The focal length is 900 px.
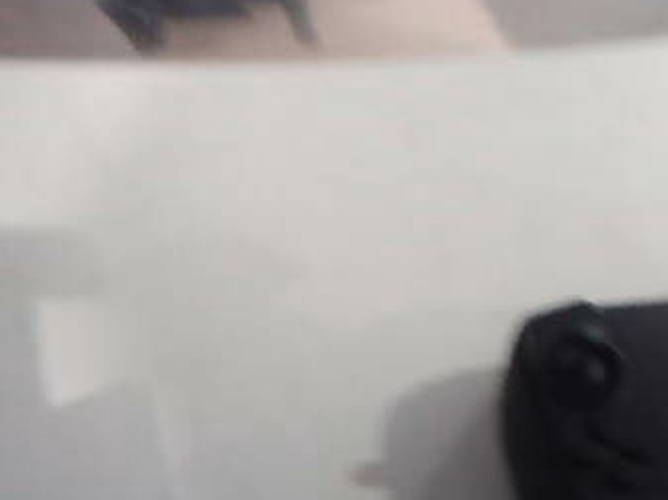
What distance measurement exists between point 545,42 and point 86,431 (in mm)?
1618

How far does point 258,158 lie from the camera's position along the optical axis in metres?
0.419

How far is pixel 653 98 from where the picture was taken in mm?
471

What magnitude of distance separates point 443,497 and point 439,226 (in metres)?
0.130

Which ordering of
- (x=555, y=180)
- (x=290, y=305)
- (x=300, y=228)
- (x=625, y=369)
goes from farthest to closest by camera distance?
(x=555, y=180) > (x=300, y=228) > (x=290, y=305) > (x=625, y=369)

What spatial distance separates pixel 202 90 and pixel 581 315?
0.226 m

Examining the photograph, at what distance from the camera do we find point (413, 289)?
37.1 cm

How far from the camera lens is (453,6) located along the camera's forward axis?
1.848 m

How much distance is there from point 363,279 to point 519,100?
0.152 m

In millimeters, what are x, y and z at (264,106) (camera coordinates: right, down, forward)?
(-33, -69, 444)

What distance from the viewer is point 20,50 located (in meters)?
1.649

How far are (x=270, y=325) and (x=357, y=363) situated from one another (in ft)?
0.124

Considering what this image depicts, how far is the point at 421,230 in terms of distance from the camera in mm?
394

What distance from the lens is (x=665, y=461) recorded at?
27.4cm

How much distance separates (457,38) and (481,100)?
1.362 m

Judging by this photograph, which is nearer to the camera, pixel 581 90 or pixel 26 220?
pixel 26 220

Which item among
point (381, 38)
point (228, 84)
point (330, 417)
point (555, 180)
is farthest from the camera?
point (381, 38)

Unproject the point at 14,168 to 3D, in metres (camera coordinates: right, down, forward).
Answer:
(-0.134, -0.035, 0.403)

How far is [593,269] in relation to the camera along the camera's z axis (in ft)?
1.260

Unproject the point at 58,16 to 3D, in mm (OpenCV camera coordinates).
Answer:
(-497, -425, 1728)

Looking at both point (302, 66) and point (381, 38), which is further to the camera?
point (381, 38)

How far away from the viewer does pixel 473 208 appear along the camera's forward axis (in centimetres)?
40.5
